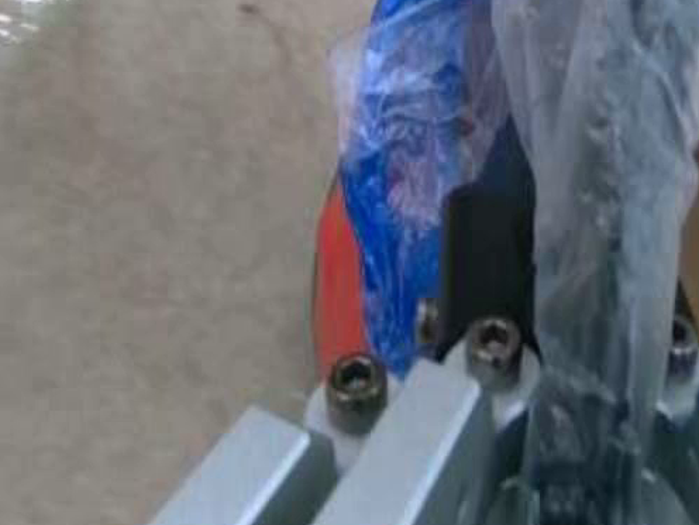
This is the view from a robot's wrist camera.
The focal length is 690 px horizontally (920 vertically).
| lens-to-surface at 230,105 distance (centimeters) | 40 |
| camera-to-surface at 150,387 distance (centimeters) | 35 |
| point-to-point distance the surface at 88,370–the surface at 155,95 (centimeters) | 11 |
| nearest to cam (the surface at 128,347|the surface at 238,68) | surface at 128,347 |
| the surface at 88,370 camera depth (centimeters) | 35 |
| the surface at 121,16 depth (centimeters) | 40 |
